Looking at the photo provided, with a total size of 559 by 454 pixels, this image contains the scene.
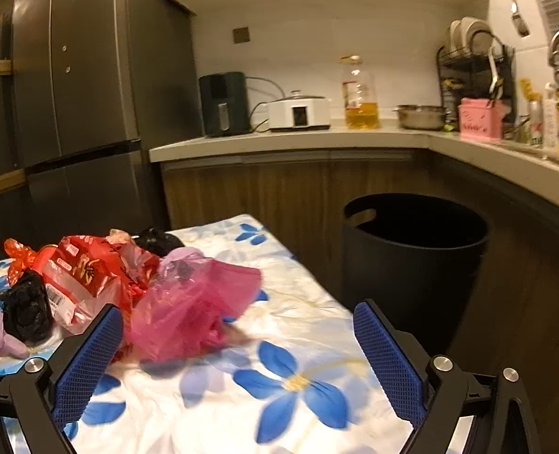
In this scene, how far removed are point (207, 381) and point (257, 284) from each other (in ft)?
0.325

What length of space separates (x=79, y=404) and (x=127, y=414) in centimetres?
16.3

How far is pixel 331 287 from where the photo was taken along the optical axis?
1083 millimetres

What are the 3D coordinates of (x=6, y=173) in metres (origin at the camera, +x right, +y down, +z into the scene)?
(-1.322, -0.274, 0.894)

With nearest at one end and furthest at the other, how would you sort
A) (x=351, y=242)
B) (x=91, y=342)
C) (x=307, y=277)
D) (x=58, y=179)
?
(x=91, y=342) → (x=351, y=242) → (x=307, y=277) → (x=58, y=179)

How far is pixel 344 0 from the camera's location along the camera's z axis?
1.114m

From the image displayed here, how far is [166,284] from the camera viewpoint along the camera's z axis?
0.224m

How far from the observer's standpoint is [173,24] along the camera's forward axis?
1.036 meters

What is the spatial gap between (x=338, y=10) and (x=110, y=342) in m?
1.623

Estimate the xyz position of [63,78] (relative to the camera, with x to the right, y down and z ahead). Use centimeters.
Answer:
(-79.5, -58.0, 73.8)

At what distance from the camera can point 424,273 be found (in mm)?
280

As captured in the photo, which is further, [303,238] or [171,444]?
[303,238]

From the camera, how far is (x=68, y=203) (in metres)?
0.942

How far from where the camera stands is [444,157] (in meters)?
0.740

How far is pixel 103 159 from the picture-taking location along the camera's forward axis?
2.792 ft

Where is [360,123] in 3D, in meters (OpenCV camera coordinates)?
(0.366, -0.446, 1.156)

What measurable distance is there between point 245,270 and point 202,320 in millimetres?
59

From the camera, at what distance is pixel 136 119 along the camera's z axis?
856 mm

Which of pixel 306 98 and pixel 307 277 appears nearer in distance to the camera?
pixel 307 277

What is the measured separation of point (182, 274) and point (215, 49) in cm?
147.2

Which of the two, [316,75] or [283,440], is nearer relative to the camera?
[283,440]

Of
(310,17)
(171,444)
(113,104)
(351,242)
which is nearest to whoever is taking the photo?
(171,444)

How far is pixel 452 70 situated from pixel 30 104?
2.054 m
